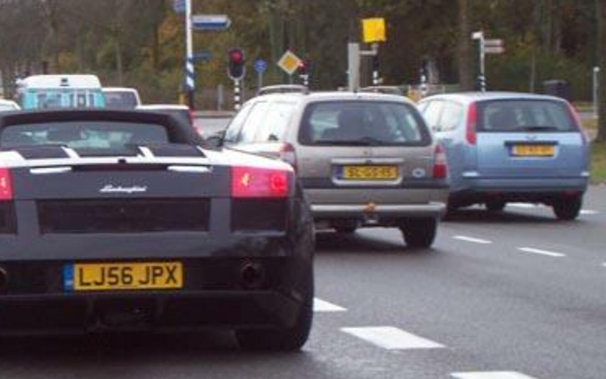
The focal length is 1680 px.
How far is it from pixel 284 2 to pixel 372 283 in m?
66.5

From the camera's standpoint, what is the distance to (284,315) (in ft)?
30.2

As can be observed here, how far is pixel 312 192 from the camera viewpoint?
17.0m

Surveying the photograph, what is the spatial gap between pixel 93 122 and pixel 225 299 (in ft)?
6.11

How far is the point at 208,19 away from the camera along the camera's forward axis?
55.3 metres

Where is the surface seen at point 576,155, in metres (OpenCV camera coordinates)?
(3.47, -0.43, 21.68)

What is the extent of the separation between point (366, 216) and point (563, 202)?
236 inches

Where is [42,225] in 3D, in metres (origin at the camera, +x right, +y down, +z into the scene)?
(-1.35, 0.18, 8.65)

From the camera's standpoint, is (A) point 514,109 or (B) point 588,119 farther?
(B) point 588,119

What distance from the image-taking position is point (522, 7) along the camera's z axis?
80695 mm

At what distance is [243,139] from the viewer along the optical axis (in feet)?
63.3

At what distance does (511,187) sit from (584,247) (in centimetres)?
374

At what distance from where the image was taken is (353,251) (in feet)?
57.1

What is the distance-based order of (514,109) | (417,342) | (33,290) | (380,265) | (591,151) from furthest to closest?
1. (591,151)
2. (514,109)
3. (380,265)
4. (417,342)
5. (33,290)

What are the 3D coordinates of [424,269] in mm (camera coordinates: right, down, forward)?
(1096, 726, 15319)

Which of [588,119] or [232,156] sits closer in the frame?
[232,156]

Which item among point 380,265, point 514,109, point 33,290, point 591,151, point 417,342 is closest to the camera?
point 33,290

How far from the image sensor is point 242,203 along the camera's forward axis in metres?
8.94

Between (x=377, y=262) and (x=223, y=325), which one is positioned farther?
(x=377, y=262)

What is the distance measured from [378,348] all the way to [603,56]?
2902 cm

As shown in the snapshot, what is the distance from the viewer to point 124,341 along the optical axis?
10.3m

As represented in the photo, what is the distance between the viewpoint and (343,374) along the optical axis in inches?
354

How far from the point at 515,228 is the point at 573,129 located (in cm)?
158
